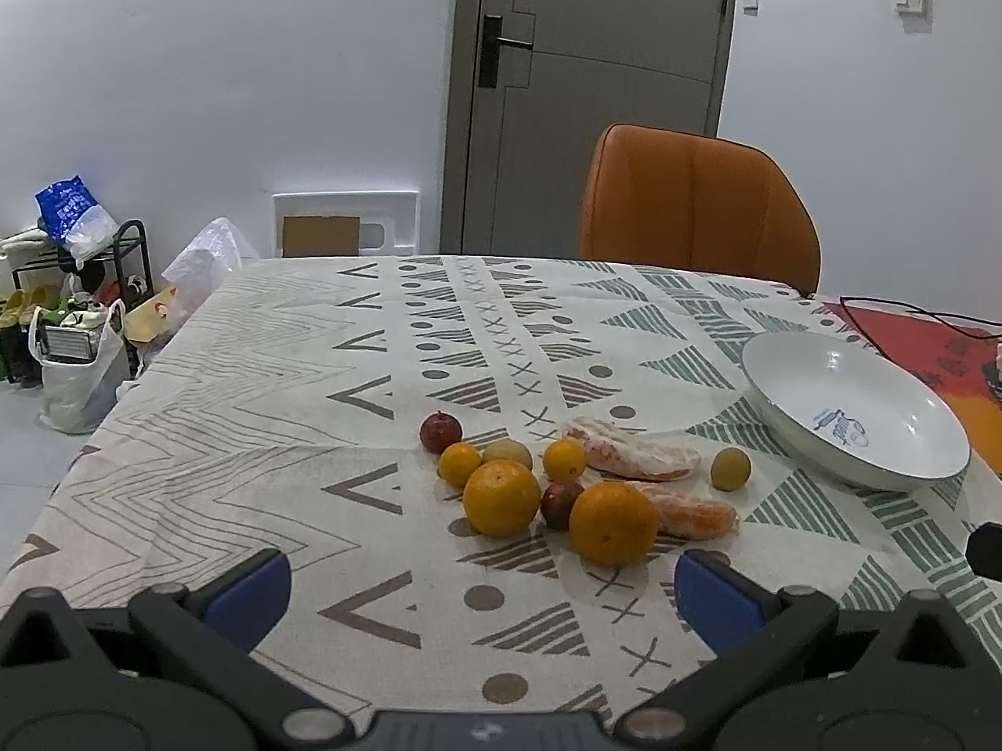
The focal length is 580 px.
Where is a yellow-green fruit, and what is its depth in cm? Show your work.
Position in the image: (501, 449)
Edges: (485, 448), (532, 456)
Size in pixels = sqrt((532 - 485)**2 + (456 - 448)**2) = 48 px
Actual size ~ 2.7 cm
Depth = focal length * actual size / size in pixels = 580 * 2.7 / 48 = 32.6 cm
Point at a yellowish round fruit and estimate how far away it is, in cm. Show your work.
Position in the image: (501, 492)
Edges: (493, 537), (509, 461)
Size in pixels = sqrt((509 - 493)**2 + (537 - 461)**2) = 78 px
Actual size ~ 3.9 cm
Depth = focal length * actual size / size in pixels = 580 * 3.9 / 78 = 29.0 cm
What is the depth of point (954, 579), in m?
0.27
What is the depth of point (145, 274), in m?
1.69
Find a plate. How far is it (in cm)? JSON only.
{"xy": [841, 406], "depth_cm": 43.0}
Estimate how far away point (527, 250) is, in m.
1.87
